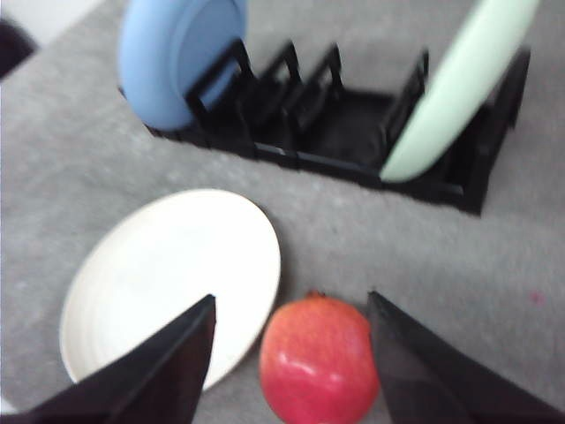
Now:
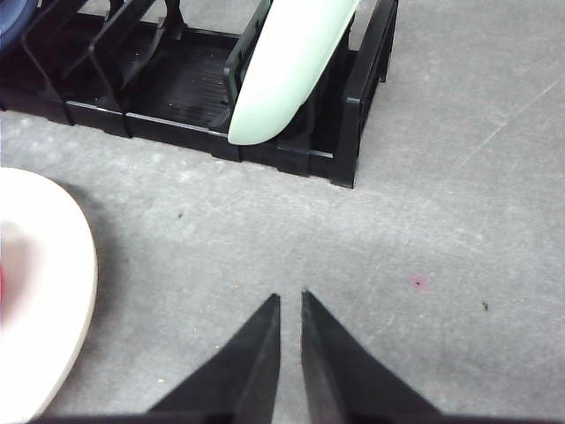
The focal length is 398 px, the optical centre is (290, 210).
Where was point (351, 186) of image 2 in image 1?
[479, 214]
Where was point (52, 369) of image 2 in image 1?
[250, 326]
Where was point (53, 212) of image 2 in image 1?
[247, 221]
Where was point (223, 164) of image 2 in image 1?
[368, 192]
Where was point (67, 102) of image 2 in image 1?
[256, 144]
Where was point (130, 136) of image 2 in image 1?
[297, 169]
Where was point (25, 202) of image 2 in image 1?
[227, 214]
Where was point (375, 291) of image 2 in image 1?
[496, 301]
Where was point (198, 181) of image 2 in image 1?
[348, 205]
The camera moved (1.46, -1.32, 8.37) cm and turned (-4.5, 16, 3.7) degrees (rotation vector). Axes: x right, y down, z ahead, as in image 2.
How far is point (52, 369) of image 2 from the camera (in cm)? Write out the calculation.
Same point in image 1: (250, 326)
Lens distortion: small
With the camera's turn undone = (250, 326) rotated by (4.5, -16, -3.7) degrees = (141, 305)
Disparity in x = 141 - 52 = 89 px
Pixels from centre = 141 - 290 = -149 px
Depth = (focal length · move right - pixels from centre · move ahead) / disparity = (398 · 1.46 - (-149) · 8.37) / 89 = (581.08 - (-1247.13)) / 89 = 1828.21 / 89 = 20.5 cm
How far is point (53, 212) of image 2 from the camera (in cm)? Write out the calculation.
Same point in image 1: (247, 221)
Lens distortion: small
With the camera's turn undone = (247, 221) rotated by (4.5, -16, -3.7) degrees = (128, 196)
Disparity in x = 128 - 53 = 75 px
Pixels from centre = 128 - 290 = -162 px
Depth = (focal length · move right - pixels from centre · move ahead) / disparity = (398 · 1.46 - (-162) · 8.37) / 75 = (581.08 - (-1355.94)) / 75 = 1937.02 / 75 = 25.8 cm
